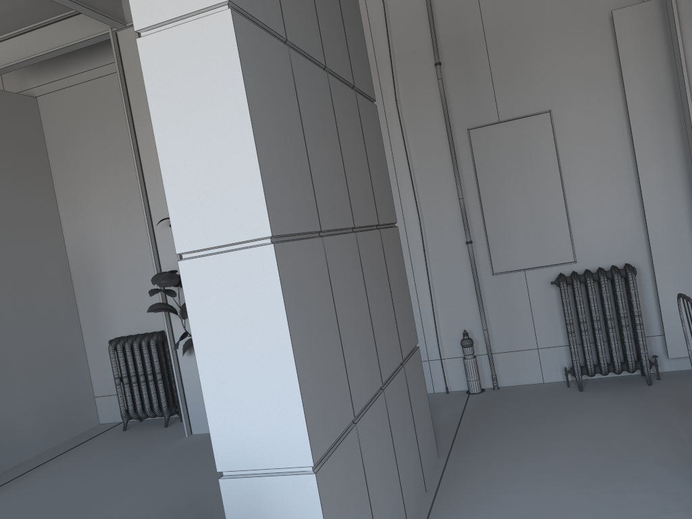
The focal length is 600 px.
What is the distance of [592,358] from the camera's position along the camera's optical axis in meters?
5.22

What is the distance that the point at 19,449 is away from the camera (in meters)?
5.80

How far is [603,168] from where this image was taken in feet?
16.6

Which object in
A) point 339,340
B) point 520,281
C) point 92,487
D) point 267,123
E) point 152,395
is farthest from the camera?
point 152,395

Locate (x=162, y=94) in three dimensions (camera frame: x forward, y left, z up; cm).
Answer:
(216, 66, 59)

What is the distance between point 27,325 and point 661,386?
5.91 metres

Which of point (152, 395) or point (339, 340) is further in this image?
point (152, 395)

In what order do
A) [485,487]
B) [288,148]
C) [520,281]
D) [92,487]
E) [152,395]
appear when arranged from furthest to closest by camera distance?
[152,395], [520,281], [92,487], [485,487], [288,148]

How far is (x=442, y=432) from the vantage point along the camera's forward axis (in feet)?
14.9

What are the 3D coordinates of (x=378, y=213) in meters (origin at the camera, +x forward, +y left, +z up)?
(3.55, -0.19, 0.27)

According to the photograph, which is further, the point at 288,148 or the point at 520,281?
the point at 520,281

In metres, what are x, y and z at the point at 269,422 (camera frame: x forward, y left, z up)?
(2.14, 0.27, -0.58)

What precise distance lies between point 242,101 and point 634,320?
4.05m

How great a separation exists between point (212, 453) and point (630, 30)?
485cm

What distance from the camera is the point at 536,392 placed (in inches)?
201

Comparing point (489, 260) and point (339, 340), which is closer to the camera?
point (339, 340)

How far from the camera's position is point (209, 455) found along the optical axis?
16.4ft

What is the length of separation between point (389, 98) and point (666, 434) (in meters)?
3.54

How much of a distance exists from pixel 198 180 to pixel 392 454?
1.74 m

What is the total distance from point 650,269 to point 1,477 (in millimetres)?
6002

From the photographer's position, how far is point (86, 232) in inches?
263

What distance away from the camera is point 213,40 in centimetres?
208

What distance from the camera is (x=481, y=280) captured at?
214 inches
